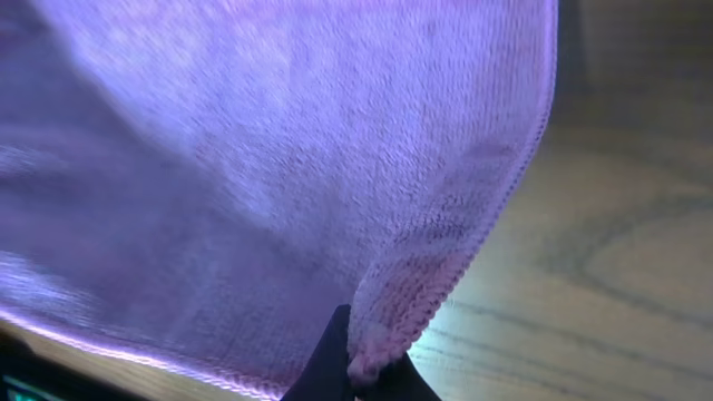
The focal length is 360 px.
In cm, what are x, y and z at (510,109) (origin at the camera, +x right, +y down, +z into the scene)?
(6.0, -3.4, 13.7)

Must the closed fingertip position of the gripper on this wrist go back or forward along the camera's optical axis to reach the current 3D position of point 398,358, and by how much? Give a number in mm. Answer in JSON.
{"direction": "back", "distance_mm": 30}

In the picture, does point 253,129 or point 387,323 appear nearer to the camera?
point 387,323

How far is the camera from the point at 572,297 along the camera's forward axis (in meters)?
0.15

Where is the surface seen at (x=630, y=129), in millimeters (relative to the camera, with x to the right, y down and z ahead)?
(99, -25, 128)

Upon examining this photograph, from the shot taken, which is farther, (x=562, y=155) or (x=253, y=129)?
(x=253, y=129)

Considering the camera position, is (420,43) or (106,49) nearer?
(420,43)

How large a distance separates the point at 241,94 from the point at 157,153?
6.1cm

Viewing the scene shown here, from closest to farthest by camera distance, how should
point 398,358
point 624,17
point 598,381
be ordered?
point 398,358 → point 624,17 → point 598,381

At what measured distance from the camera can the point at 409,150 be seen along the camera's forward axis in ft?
0.51

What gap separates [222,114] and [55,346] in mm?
268

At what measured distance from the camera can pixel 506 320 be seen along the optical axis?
0.16 m

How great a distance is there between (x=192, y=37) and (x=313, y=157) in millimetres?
84

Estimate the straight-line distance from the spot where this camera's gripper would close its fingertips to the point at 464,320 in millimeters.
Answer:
92

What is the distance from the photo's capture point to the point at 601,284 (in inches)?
5.66

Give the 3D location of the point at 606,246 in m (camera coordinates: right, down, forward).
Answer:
(0.099, 0.019, 0.140)

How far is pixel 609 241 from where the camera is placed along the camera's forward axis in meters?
0.14

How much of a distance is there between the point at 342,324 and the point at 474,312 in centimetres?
10.6

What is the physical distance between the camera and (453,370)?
175mm

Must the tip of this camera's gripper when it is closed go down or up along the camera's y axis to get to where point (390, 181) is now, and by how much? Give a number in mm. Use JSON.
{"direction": "up", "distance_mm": 43}

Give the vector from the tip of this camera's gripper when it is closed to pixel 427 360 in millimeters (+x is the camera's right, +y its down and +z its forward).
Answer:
(37, 45, 84)

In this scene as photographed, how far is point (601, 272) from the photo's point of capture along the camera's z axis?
0.469ft

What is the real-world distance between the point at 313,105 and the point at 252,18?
48 millimetres

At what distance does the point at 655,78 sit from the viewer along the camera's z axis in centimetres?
12.2

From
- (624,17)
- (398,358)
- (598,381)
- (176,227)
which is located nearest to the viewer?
(398,358)

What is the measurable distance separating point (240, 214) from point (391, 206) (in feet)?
0.25

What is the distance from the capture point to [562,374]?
15.8cm
